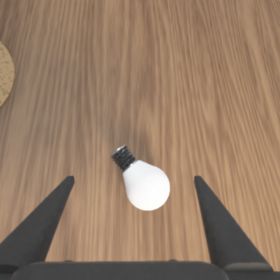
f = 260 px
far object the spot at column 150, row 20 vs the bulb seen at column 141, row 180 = The spot at column 150, row 20.
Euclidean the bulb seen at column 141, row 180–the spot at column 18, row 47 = 13.5 cm.
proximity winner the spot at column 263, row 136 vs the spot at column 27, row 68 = The spot at column 27, row 68.
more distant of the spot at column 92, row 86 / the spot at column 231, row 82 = The spot at column 231, row 82.
